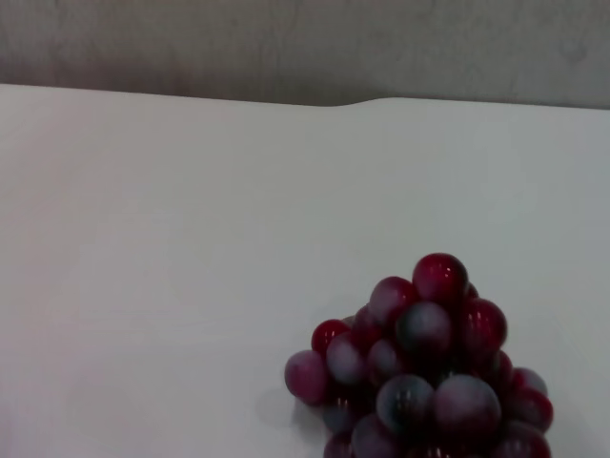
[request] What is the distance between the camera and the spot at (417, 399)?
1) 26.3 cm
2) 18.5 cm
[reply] 2) 18.5 cm
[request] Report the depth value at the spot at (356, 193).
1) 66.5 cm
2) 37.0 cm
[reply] 2) 37.0 cm
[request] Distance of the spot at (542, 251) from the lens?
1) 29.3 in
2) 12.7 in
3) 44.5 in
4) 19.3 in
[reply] 2) 12.7 in
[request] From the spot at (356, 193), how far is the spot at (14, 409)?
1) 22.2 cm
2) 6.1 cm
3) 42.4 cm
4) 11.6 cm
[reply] 1) 22.2 cm
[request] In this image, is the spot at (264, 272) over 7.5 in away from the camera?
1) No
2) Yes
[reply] 2) Yes
